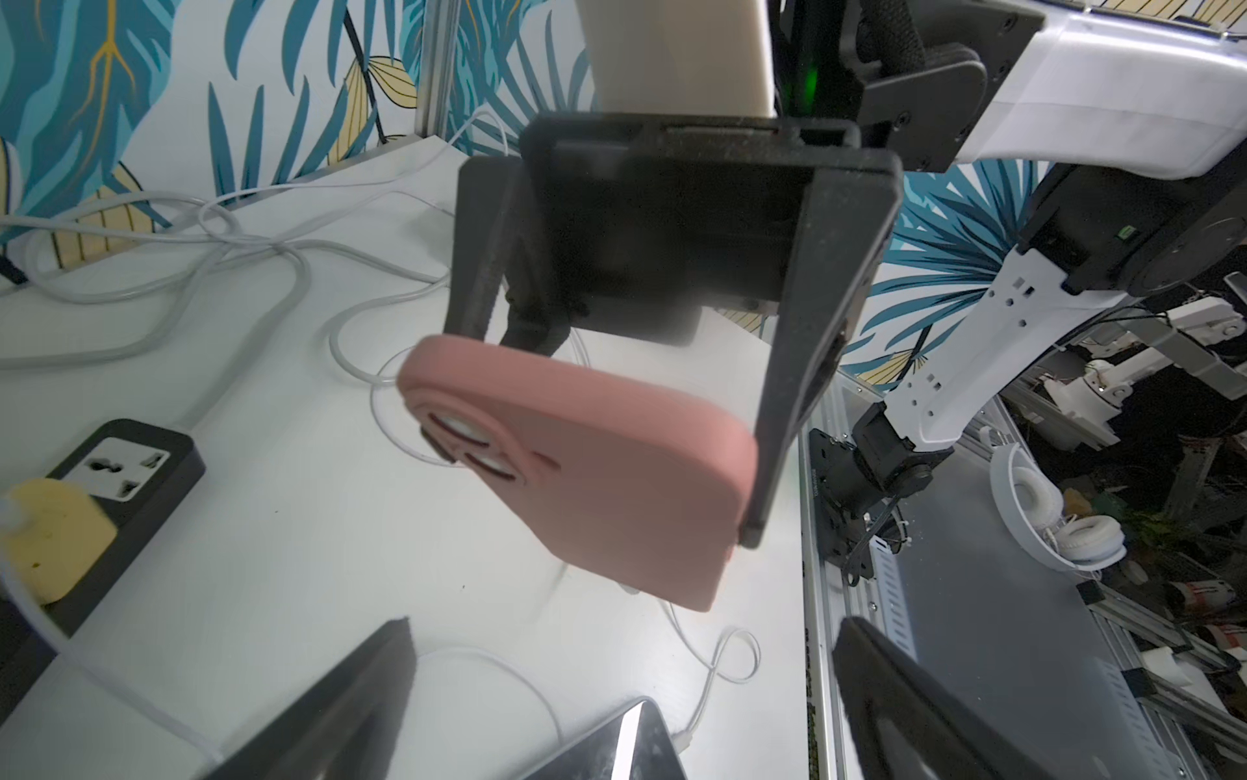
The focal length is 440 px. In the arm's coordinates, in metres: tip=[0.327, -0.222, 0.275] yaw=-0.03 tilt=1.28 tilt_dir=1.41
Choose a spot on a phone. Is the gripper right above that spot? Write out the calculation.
Phone: pixel (617, 461)
Where the gripper would land: (452, 774)
Gap right in the image ≈ -0.015 m (measured in the arm's xy plane; from this camera angle, the point appears right of the landing spot)
Gap up in the image ≈ 0.016 m
Image right, in the arm's axes = (cos(yaw), sin(yaw)) = (cos(-0.03), sin(-0.03)) = (1.000, -0.030)
Image up, in the arm's axes = (-sin(yaw), cos(yaw)) = (0.030, 1.000)
Move = gap right × image right + gap up × image up = -0.015 × (1.000, -0.030) + 0.016 × (0.030, 1.000) = (-0.015, 0.016) m
New position = tip + move = (0.327, -0.222) + (-0.015, 0.016) = (0.312, -0.206) m
Length of the move = √((-0.015)² + 0.016²) = 0.022 m
Lined up (within 0.02 m)? 0.022 ≥ 0.02, so no
